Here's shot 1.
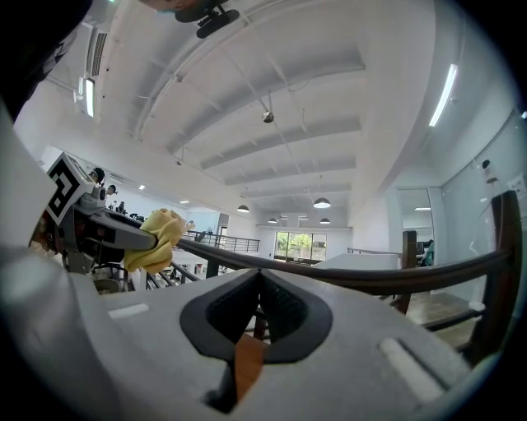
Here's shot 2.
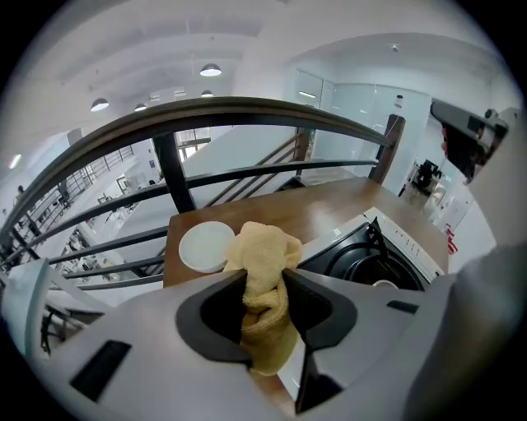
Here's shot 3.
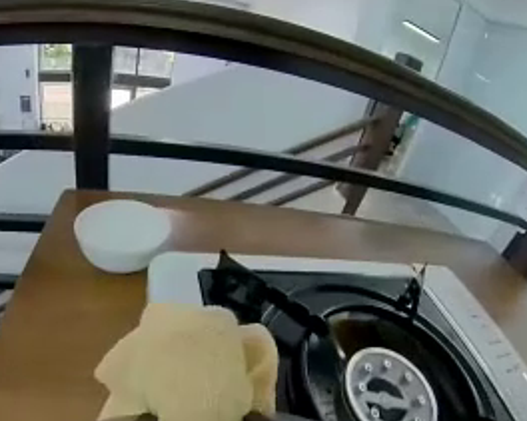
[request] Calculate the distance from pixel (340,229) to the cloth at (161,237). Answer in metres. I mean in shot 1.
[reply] The vector from pixel (340,229) to the cloth at (161,237) has a length of 6.79m.
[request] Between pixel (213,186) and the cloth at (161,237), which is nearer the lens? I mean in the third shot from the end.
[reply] Of the cloth at (161,237) and pixel (213,186), nearest the camera position is the cloth at (161,237).
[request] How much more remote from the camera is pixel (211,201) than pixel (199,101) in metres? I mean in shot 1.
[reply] The front-to-back separation from pixel (199,101) back to pixel (211,201) is 3.27m.
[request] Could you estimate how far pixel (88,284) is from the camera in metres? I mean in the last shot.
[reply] From the look of it, pixel (88,284) is 0.26m from the camera.
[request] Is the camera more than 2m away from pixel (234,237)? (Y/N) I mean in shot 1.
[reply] Y
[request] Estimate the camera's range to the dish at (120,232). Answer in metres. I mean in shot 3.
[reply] The dish at (120,232) lies at roughly 0.31m from the camera.
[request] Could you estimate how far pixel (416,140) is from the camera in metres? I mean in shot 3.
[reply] Seen from the camera, pixel (416,140) lies at a depth of 3.94m.
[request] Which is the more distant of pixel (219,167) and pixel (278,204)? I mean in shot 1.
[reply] Between pixel (219,167) and pixel (278,204), the object deeper in the scene is pixel (278,204).
